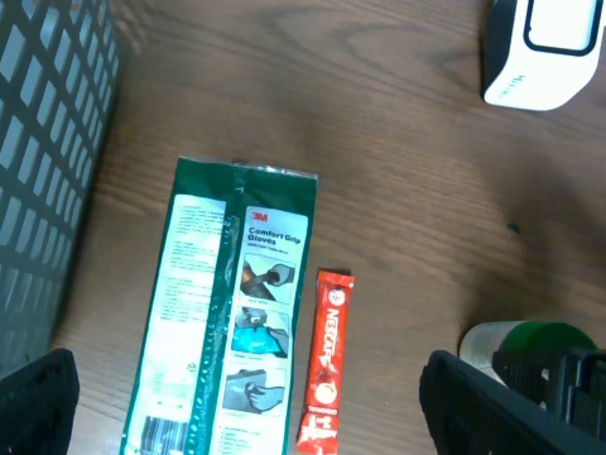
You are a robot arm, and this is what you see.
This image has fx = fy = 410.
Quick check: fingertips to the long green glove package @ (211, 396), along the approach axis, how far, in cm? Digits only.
17.4
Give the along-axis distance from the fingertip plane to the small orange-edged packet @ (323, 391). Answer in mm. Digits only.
185
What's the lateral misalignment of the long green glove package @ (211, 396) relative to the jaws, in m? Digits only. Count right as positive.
-0.029
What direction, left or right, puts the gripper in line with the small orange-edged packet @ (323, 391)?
right
